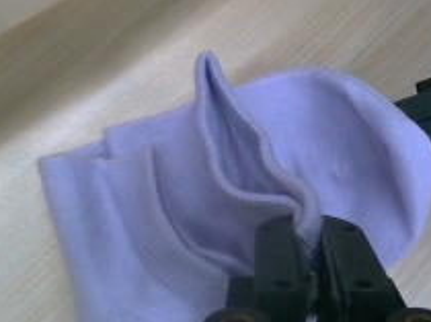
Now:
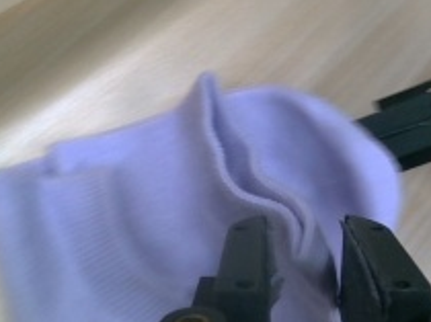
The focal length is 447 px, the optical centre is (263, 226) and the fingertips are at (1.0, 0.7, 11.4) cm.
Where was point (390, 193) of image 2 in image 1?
[428, 175]
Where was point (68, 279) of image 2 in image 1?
[122, 251]
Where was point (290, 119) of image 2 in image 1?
[331, 101]
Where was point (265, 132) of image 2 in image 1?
[307, 112]
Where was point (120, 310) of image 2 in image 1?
[167, 281]
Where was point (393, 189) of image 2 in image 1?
[430, 171]
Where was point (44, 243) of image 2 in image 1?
[100, 218]
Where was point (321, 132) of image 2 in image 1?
[361, 113]
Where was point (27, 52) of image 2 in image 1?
[83, 38]
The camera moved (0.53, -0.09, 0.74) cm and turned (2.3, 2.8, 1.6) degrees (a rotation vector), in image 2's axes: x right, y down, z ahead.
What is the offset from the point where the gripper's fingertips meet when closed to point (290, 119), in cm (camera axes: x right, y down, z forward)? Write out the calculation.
In image 1: (331, 101)
Lens distortion: small
With the camera's turn undone = (331, 101) rotated by (-2.3, -2.8, -1.6) degrees = (305, 119)
Shift in x = 305 − 290 = 15 px
Pixels from centre = 305 − 263 = 42 px
Depth = (focal length × move right − pixels from centre × move ahead) / shift = (447 × 0.53 − 42 × 0.74) / 15 = (236.91 − 31.08) / 15 = 205.83 / 15 = 13.7 cm
Right of the camera = (x − centre x) × depth / focal length = (290 − 263) × 13.7 / 447 = 0.8 cm
Down from the camera = (y − centre y) × depth / focal length = (119 − 226) × 13.7 / 447 = -3.3 cm
From the fingertips = (right, down, depth) − fingertips = (0.8, -3.3, 13.7) − (1.0, 0.7, 11.4) = (-0.2, -4.0, 2.3) cm
Between the fingers? no
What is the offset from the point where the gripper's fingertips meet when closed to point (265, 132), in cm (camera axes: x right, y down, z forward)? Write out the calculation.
In image 1: (307, 112)
Lens distortion: small
With the camera's turn undone = (307, 112) rotated by (-2.3, -2.8, -1.6) degrees = (282, 130)
Shift in x = 282 − 265 = 17 px
Pixels from centre = 282 − 263 = 19 px
Depth = (focal length × move right − pixels from centre × move ahead) / shift = (447 × 0.53 − 19 × 0.74) / 17 = (236.91 − 14.06) / 17 = 222.85 / 17 = 13.1 cm
Right of the camera = (x − centre x) × depth / focal length = (265 − 263) × 13.1 / 447 = 0.1 cm
Down from the camera = (y − centre y) × depth / focal length = (132 − 226) × 13.1 / 447 = -2.8 cm
From the fingertips = (right, down, depth) − fingertips = (0.1, -2.8, 13.1) − (1.0, 0.7, 11.4) = (-0.9, -3.5, 1.7) cm
Between the fingers? no
